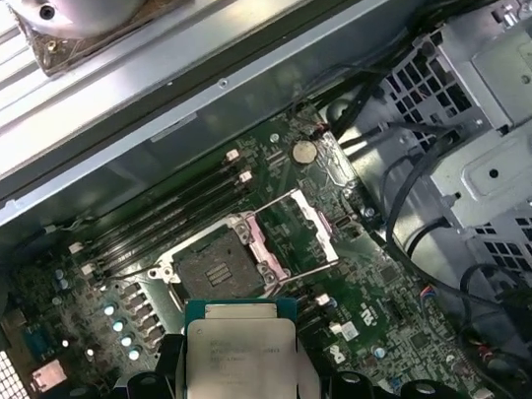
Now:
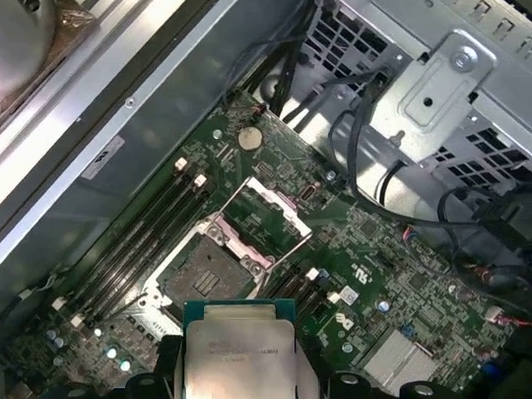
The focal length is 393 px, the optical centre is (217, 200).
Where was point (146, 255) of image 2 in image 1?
[170, 230]
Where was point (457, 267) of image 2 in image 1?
[463, 339]
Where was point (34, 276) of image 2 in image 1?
[63, 215]
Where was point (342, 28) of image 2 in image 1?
[431, 76]
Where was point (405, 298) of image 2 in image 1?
[402, 351]
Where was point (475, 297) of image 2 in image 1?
[470, 373]
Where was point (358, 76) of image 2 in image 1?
[427, 126]
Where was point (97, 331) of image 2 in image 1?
[101, 285]
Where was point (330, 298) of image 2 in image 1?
[332, 327]
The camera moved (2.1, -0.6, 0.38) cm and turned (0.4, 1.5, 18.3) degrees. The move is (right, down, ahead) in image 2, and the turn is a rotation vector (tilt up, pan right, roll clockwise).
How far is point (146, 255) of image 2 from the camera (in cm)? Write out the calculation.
In image 1: (170, 230)
Lens distortion: small
Corrected for the turn = (170, 230) rotated by (-0.4, -1.5, -18.3) degrees = (172, 248)
Parallax in x = 172 − 146 = 26 px
Pixels from centre = 172 − 217 = -45 px
Depth = (focal length × move right − pixels from centre × move ahead) / parallax = (393 × 2.1 − (-45) × 0.38) / 26 = (825.3 − (-17.1)) / 26 = 842.4 / 26 = 32.4 cm
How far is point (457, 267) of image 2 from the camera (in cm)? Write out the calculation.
In image 1: (463, 339)
Lens distortion: small
Corrected for the turn = (463, 339) rotated by (-0.4, -1.5, -18.3) degrees = (480, 258)
Parallax in x = 480 − 457 = 23 px
Pixels from centre = 480 − 217 = 263 px
Depth = (focal length × move right − pixels from centre × move ahead) / parallax = (393 × 2.1 − 263 × 0.38) / 23 = (825.3 − 99.94) / 23 = 725.36 / 23 = 31.5 cm
